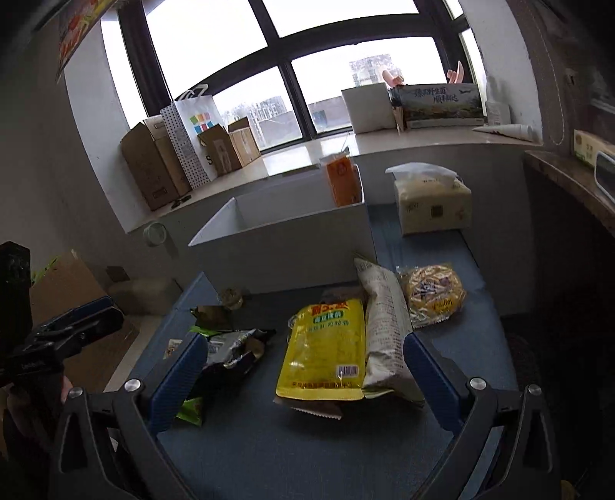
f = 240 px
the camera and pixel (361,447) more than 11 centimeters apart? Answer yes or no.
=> yes
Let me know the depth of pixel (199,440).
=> 20.6 centimeters
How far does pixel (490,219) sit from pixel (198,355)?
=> 65.5 centimeters
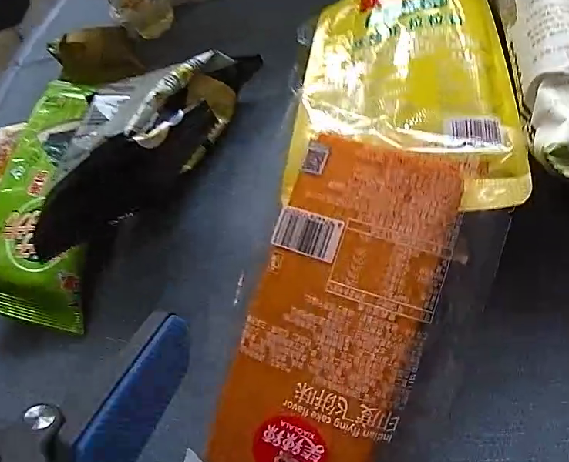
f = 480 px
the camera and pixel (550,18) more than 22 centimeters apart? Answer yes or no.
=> no
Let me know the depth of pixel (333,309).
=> 14.2 centimeters
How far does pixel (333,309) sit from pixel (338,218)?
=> 2.9 centimeters
